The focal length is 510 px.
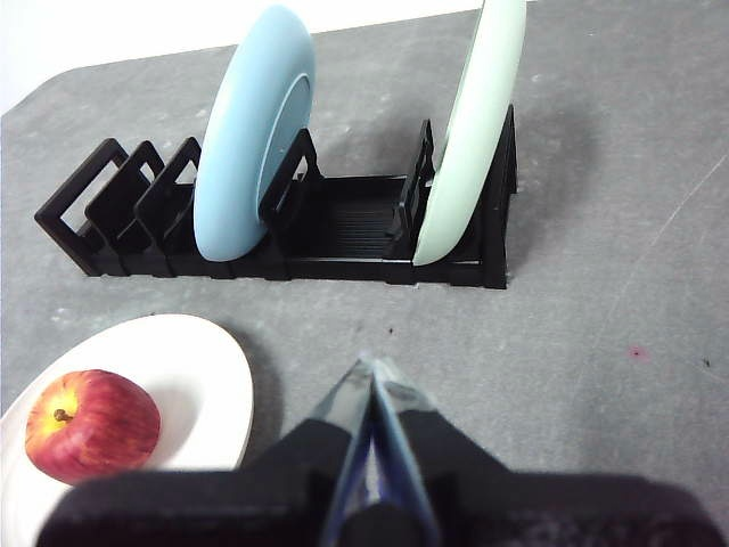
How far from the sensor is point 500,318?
358 millimetres

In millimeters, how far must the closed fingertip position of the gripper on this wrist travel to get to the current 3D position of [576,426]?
209

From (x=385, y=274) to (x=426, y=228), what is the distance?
0.11m

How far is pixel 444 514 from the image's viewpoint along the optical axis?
0.06 metres

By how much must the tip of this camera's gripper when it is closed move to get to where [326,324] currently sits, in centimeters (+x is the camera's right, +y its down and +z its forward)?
(-3.6, 1.4, 25.9)

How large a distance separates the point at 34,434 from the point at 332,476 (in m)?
0.31

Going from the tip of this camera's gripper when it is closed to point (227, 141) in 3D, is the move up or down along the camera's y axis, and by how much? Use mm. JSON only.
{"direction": "up", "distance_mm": 104}

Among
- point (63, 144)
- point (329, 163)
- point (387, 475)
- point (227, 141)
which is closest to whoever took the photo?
point (387, 475)

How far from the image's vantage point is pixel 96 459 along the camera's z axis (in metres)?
0.30

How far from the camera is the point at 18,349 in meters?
0.46

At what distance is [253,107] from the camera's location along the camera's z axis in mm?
313

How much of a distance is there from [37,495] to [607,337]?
390 millimetres

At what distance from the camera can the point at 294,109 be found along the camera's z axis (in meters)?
0.40

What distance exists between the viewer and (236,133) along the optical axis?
31.0 cm

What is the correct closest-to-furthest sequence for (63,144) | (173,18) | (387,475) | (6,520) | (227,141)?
(387,475), (227,141), (6,520), (63,144), (173,18)

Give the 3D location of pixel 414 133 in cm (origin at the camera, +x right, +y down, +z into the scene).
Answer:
(4.2, -14.4, 53.5)

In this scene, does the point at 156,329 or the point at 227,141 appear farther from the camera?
the point at 156,329

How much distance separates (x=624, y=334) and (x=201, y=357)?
294mm

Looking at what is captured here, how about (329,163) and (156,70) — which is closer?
(329,163)

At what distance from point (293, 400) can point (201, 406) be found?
67mm

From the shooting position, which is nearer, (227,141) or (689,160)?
(227,141)

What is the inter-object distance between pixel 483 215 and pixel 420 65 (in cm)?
36.7

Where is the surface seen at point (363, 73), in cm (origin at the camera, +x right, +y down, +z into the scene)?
(-1.2, -25.1, 65.1)

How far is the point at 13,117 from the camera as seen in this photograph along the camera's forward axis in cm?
84.7

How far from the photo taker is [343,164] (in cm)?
52.9

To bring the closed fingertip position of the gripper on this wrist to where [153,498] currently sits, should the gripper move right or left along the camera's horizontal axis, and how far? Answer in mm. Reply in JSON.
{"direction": "left", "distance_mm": 23}

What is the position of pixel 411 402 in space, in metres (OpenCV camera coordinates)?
(0.008, 0.026, 0.104)
